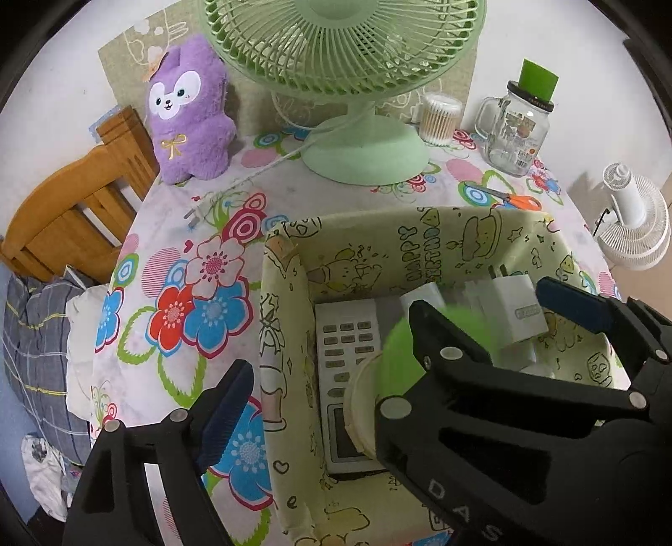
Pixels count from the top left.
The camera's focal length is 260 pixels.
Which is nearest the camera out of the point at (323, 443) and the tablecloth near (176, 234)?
It looks like the point at (323, 443) is nearer.
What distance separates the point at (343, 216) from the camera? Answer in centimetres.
13.0cm from the camera.
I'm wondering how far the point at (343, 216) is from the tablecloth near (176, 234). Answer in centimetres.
I'd say 24.2cm.
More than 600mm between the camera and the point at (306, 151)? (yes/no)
no
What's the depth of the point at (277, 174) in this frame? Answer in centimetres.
About 30.0cm.
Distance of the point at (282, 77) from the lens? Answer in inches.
Estimated at 5.8in.
